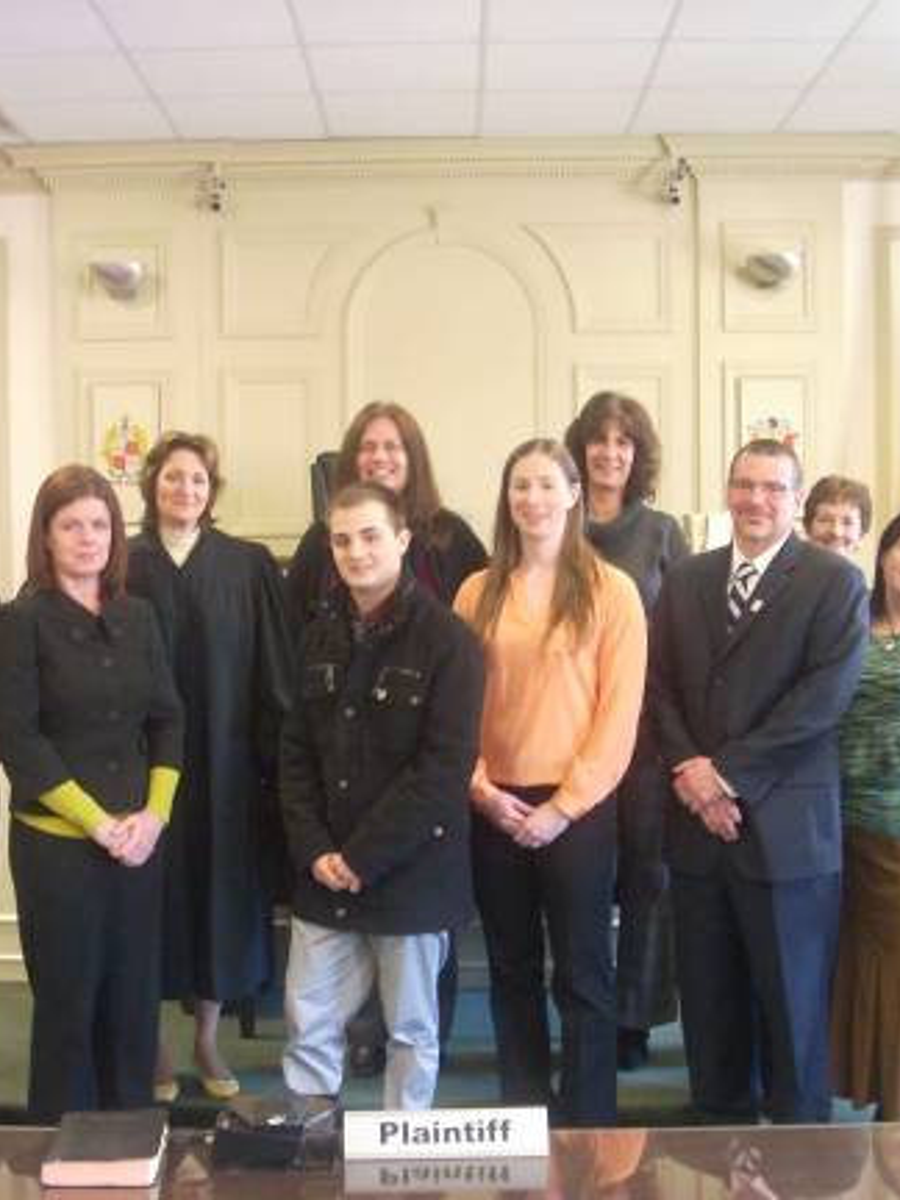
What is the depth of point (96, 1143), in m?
1.370
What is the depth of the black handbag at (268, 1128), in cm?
141.0
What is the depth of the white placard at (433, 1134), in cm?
141.5
